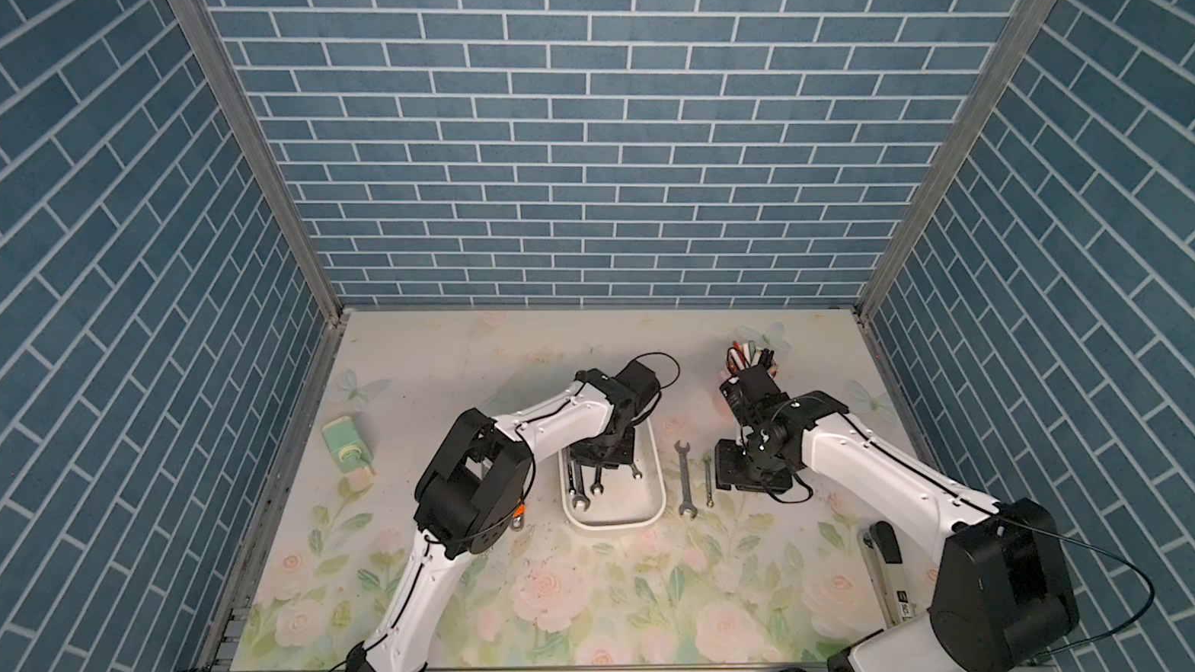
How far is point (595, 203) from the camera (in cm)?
105.8
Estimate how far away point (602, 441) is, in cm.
82.7
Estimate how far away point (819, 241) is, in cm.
113.5
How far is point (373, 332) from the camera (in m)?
1.20
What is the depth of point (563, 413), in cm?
65.9
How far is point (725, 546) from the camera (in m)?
0.90
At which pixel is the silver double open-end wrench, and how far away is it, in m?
(686, 507), 0.933 m
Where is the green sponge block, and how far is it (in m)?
(346, 446), 0.934 m
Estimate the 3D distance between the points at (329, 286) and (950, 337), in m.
1.23
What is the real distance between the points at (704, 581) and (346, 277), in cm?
93.1
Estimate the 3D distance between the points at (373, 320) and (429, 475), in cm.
73.1
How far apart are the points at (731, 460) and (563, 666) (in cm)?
37.3
